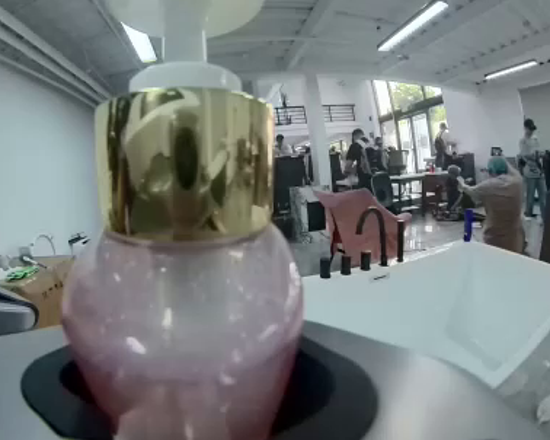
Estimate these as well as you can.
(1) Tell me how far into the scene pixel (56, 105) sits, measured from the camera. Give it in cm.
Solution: 163.1cm
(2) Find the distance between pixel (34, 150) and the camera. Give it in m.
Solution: 1.333m
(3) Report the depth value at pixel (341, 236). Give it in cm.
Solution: 192.5cm
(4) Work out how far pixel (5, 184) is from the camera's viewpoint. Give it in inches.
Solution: 37.9in
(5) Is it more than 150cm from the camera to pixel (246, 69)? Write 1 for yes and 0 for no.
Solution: 1
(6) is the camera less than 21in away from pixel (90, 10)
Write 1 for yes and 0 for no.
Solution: 0
